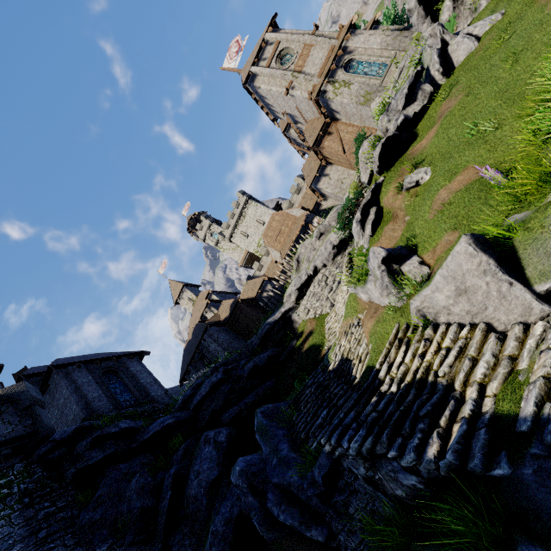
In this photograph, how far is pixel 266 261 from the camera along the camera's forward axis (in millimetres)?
49625

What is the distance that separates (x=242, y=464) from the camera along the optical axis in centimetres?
1041

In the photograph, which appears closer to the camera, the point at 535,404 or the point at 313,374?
the point at 535,404

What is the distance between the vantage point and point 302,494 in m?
8.24

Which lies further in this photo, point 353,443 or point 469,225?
point 469,225

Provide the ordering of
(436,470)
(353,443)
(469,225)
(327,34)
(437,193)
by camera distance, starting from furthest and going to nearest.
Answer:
1. (327,34)
2. (437,193)
3. (469,225)
4. (353,443)
5. (436,470)

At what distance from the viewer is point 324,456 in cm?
675

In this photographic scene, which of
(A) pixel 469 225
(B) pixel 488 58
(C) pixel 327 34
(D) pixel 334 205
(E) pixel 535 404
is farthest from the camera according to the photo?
(D) pixel 334 205

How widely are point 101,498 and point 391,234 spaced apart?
1731 centimetres

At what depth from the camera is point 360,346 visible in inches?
387

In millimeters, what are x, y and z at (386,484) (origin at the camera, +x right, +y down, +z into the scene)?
(2205, 4129, 5449)

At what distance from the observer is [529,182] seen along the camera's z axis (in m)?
5.08

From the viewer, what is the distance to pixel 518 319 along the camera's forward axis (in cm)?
516

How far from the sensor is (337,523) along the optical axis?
791cm

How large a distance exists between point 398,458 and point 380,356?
3.60 meters

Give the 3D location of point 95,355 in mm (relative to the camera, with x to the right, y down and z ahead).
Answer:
(-14833, 6581, 22766)

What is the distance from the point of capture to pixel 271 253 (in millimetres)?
32188

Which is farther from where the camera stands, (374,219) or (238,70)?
(238,70)

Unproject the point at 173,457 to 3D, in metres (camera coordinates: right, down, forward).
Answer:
(-5.36, 9.56, 14.47)

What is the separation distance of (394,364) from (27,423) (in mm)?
18182

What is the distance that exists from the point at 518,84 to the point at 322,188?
22.3 meters

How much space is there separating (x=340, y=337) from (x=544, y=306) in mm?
7675

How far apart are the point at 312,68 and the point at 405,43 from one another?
7.78 meters
